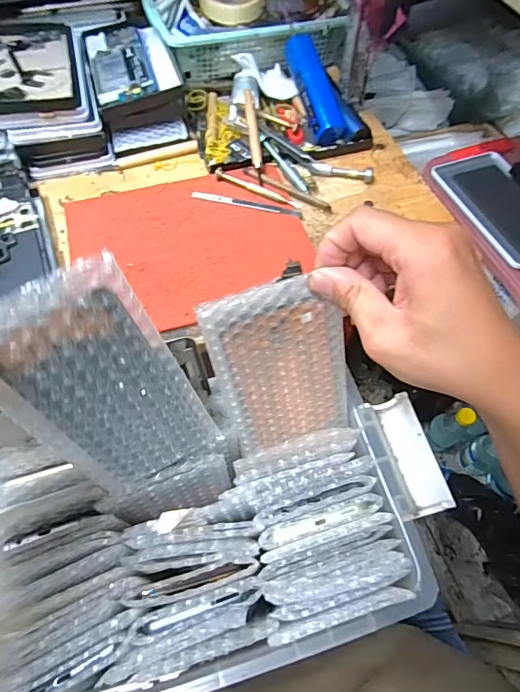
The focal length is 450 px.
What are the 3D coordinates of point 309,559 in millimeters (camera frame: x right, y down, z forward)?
(33, 142, 296)

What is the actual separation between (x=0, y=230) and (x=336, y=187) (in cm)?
37.3

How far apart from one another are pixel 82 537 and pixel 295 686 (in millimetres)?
183

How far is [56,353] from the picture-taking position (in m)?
0.22

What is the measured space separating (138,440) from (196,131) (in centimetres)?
42.0

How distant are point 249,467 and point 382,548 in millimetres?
103

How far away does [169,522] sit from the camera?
29.5cm

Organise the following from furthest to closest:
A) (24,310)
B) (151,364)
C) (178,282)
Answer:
(178,282), (151,364), (24,310)

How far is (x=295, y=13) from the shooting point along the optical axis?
623mm

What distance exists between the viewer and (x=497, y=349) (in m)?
0.23

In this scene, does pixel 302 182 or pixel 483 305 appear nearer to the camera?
pixel 483 305

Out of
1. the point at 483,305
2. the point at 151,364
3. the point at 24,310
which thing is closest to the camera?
the point at 24,310

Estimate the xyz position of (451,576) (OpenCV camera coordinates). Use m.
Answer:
(0.363, 0.436, 0.843)

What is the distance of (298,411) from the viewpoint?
337mm

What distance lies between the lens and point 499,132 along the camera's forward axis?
0.69 meters

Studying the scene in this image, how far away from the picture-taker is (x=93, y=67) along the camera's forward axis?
0.53m

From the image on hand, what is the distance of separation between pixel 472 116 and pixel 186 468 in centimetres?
80.1

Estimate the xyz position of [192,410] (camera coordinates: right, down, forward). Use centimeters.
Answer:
(-4.4, 4.3, 29.4)

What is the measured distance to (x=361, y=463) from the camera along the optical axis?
0.33m

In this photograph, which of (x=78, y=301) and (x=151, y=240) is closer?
(x=78, y=301)

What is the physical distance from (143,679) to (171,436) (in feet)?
0.46

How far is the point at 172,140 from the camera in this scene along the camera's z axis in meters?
0.55

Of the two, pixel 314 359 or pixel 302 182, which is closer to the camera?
pixel 314 359
